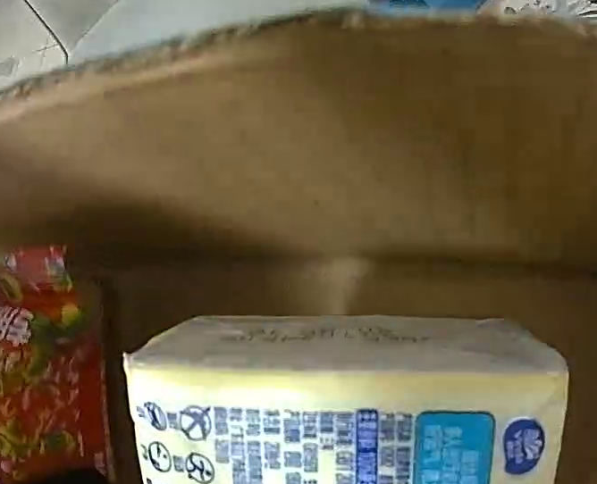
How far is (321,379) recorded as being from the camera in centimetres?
7.2

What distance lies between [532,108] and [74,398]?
145 mm

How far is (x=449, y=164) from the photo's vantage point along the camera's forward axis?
0.09 metres

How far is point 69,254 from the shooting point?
171 millimetres

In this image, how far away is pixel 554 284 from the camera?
13.8 cm

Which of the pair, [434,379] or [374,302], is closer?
[434,379]

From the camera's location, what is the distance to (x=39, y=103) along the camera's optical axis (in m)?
0.08

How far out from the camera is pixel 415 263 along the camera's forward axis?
0.15 metres

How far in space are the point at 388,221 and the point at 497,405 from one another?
0.198 feet

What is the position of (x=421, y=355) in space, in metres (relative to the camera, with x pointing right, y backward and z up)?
(0.017, -0.076, -0.016)

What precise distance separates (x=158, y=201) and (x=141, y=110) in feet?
0.14

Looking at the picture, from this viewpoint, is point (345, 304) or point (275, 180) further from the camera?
point (345, 304)

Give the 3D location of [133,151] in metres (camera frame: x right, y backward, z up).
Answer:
(-0.030, -0.097, 0.017)

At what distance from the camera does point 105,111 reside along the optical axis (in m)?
0.08

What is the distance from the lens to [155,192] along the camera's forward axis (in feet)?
0.39

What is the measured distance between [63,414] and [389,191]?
0.12 meters

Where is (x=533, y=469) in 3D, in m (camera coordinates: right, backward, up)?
(0.033, -0.067, -0.031)

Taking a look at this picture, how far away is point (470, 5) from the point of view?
0.63 metres

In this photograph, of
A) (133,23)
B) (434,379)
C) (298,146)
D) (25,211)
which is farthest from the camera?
(133,23)

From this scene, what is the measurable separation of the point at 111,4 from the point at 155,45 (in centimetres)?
66.2

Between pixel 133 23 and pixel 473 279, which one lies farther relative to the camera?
pixel 133 23

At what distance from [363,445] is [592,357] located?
0.09m

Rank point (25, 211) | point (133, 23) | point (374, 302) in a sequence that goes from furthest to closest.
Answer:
1. point (133, 23)
2. point (374, 302)
3. point (25, 211)
